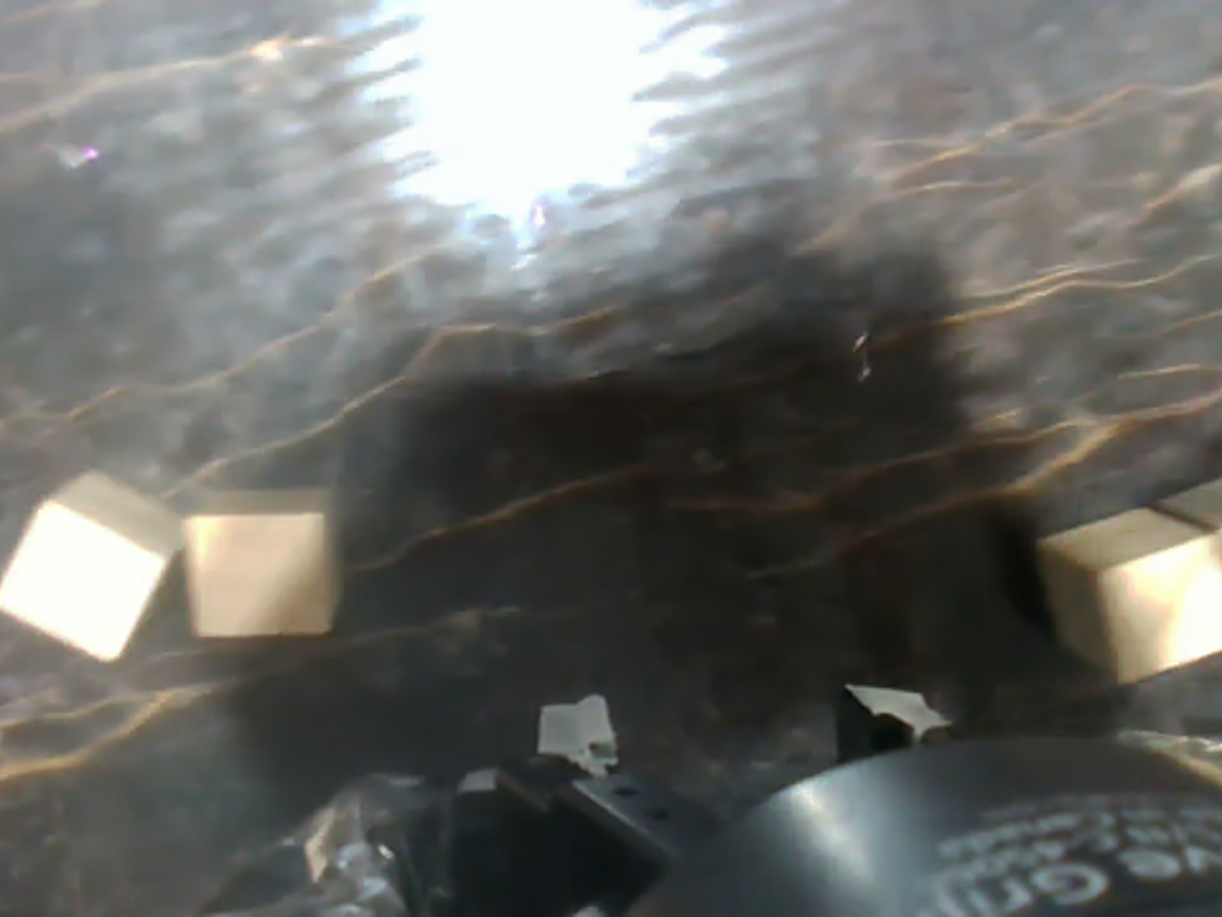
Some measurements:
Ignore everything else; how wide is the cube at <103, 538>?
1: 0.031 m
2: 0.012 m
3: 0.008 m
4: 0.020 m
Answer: 1
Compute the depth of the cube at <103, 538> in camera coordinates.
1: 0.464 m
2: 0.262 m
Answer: 2
